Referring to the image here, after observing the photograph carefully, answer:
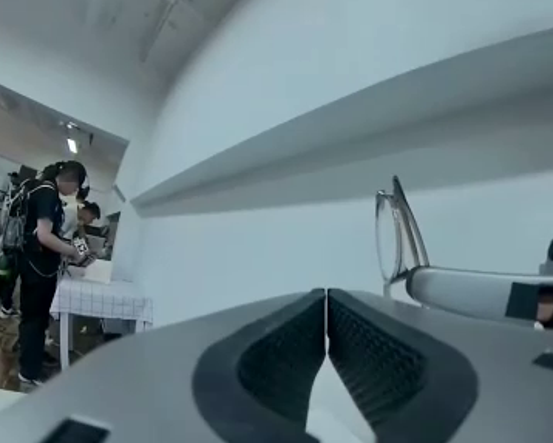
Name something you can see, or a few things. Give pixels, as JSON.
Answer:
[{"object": "glasses", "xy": [399, 230]}]

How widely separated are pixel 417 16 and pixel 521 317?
435 millimetres

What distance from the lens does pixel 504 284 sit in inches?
3.59

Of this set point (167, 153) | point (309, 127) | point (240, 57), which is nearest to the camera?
point (309, 127)

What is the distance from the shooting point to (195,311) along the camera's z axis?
3.469 feet

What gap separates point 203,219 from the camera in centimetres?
113.2

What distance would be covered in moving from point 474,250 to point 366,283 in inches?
8.67

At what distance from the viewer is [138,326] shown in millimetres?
1534

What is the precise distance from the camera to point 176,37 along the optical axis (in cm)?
188.8

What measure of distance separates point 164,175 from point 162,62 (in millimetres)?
2001

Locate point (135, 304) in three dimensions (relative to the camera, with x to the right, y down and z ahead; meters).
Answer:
(-0.962, 0.587, 1.527)

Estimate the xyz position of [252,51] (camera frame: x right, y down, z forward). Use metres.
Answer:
(-0.112, -0.614, 0.721)

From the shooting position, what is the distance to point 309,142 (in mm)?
576

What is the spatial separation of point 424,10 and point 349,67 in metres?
0.170

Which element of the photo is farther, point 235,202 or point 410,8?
point 235,202

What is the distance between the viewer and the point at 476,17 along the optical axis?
172 mm

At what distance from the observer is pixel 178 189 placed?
1.366 m

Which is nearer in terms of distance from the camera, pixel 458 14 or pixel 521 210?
pixel 458 14
